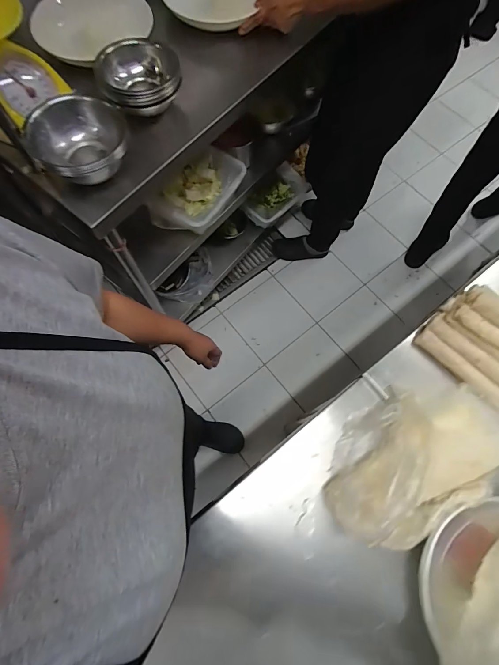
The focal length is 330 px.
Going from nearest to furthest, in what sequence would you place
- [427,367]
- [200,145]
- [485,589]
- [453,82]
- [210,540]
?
[485,589], [210,540], [427,367], [200,145], [453,82]

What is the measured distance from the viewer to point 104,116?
623mm

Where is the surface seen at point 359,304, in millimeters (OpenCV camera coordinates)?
(506, -127, 1504)

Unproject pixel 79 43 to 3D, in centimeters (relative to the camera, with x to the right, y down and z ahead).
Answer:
(-39.8, -67.8, 76.6)

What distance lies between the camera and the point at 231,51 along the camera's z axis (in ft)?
2.684

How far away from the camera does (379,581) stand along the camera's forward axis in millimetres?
431

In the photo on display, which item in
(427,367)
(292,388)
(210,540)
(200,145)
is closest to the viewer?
(210,540)

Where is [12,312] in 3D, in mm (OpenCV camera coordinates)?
(-145, -12, 199)

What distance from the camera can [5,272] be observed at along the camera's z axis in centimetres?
20.3

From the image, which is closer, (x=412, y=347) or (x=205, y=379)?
(x=412, y=347)

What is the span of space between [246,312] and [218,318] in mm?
132

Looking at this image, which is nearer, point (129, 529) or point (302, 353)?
point (129, 529)

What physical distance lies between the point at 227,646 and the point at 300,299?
129.8cm

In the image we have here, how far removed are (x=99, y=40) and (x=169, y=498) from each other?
3.222 feet

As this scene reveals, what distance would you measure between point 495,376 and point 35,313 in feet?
1.872

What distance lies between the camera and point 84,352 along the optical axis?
22.6cm

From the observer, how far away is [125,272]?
0.847 meters

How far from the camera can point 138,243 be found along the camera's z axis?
961 millimetres

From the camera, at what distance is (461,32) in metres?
0.859

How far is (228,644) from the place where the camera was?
37.7 cm

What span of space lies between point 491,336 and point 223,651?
21.03 inches

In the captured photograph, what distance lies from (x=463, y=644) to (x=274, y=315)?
124.9 cm

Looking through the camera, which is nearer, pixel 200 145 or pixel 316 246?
pixel 200 145
